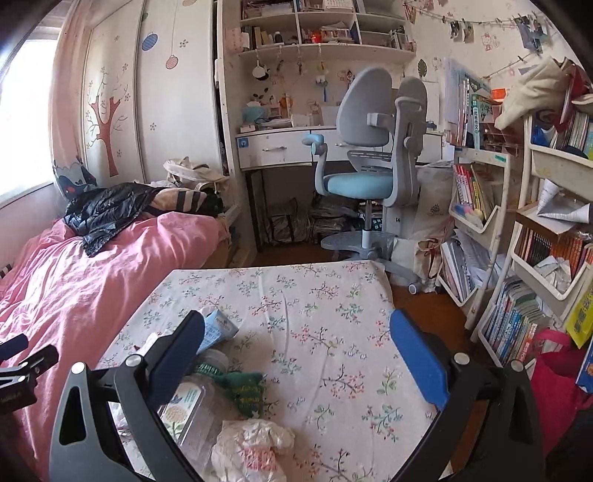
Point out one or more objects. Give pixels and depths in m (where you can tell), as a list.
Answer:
- clear plastic bottle (193, 408)
- red bag (556, 386)
- blue-grey desk chair (363, 159): 0.750 m
- blue packet (219, 327): 0.288 m
- crumpled plastic bag (252, 450)

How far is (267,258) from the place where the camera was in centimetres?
148.9

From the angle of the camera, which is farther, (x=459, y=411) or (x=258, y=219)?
(x=258, y=219)

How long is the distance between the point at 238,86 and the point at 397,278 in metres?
1.450

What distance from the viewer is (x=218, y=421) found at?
194mm

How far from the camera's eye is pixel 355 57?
3.958ft

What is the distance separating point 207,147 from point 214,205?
1.323 ft

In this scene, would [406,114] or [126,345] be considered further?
[406,114]

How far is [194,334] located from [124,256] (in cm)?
60.2

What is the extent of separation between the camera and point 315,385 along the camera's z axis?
0.247 meters

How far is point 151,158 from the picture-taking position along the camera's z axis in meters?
1.145

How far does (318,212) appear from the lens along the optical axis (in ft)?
5.191

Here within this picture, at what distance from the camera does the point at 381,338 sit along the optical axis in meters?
0.299

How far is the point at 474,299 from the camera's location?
2.149ft

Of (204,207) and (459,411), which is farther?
(204,207)

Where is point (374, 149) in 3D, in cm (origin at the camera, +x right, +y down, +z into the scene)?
(28.7, -36.7, 74.7)

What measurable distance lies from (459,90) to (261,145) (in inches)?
40.12

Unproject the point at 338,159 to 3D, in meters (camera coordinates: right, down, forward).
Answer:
(0.232, -0.494, 1.170)
